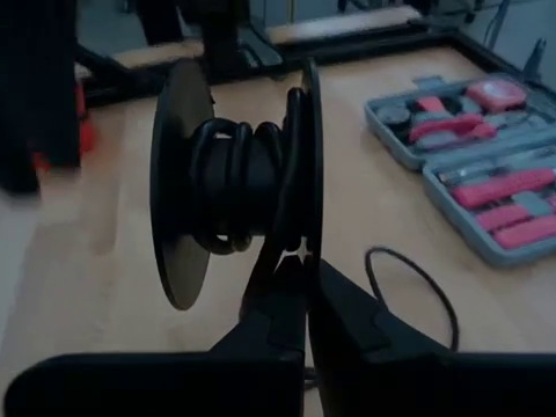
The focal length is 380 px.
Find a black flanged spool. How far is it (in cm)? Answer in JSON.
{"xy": [235, 178], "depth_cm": 10.4}
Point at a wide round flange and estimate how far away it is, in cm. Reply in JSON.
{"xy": [166, 187], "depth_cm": 9.8}
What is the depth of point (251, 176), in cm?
10.5
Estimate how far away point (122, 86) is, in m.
0.55
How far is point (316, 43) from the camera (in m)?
0.61
